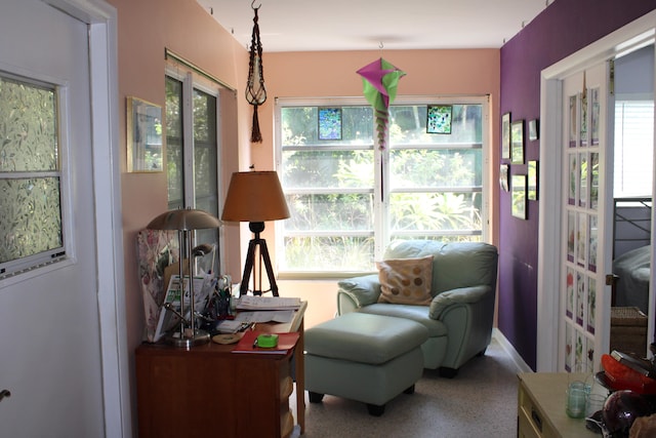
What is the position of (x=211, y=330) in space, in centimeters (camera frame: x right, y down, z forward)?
(-50, 48, 289)

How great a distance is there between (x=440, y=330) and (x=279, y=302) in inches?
61.4

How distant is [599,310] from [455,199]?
2.24 meters

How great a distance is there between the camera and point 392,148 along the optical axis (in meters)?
5.52

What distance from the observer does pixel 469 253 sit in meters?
4.91

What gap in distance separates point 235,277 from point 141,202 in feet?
6.69

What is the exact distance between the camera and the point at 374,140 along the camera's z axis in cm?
548

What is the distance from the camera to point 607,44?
309 centimetres

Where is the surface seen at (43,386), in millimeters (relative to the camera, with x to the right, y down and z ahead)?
(-916, 538, 2146)

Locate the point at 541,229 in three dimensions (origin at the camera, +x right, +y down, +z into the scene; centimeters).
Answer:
(133, 6, 416)

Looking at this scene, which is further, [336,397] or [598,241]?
[336,397]

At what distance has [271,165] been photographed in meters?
5.46

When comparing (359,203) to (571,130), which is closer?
(571,130)

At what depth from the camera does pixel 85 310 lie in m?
2.45

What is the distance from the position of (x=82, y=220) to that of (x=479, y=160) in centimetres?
379

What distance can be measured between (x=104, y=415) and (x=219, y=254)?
2.03 m

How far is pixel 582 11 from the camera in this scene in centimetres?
344

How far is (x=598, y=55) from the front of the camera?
3.27 m

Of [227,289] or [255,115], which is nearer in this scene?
[227,289]

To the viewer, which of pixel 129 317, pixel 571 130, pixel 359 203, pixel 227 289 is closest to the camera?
pixel 129 317

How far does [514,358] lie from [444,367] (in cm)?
65

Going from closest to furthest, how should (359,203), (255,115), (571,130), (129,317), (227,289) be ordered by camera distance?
(129,317)
(227,289)
(571,130)
(255,115)
(359,203)

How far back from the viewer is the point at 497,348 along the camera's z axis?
5.21 meters
